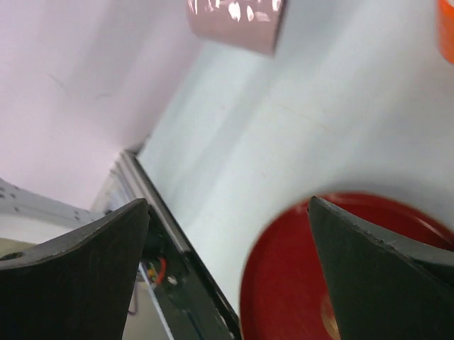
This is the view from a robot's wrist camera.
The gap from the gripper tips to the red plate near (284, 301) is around thirty centimetres.
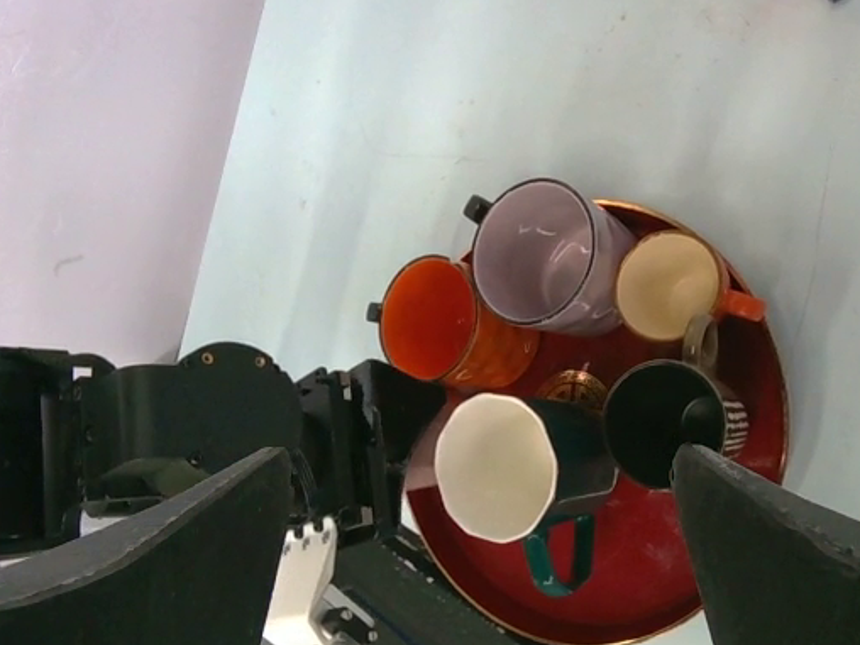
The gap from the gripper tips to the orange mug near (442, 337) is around thirty-five centimetres.
